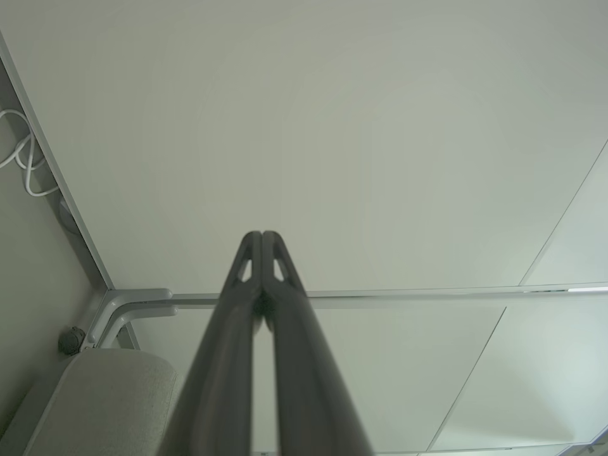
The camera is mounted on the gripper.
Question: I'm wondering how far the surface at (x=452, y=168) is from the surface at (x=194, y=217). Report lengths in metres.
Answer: Roughly 0.597m in a straight line.

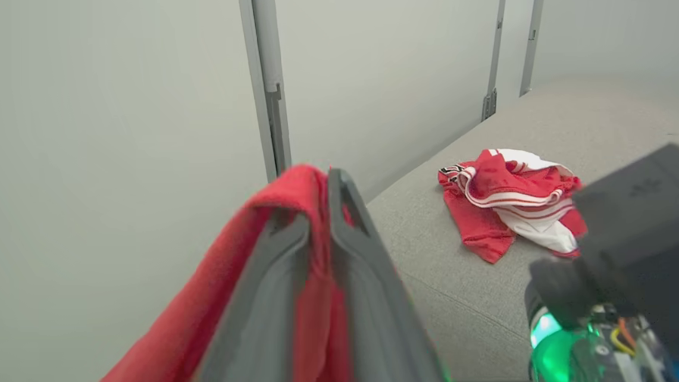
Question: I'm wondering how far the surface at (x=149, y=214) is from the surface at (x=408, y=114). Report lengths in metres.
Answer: Roughly 0.774m in a straight line.

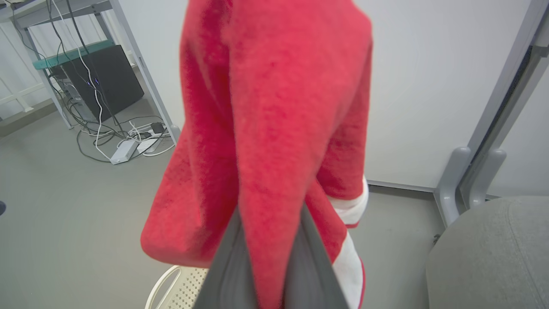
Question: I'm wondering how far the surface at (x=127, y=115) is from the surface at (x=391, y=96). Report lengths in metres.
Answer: Roughly 1.844m in a straight line.

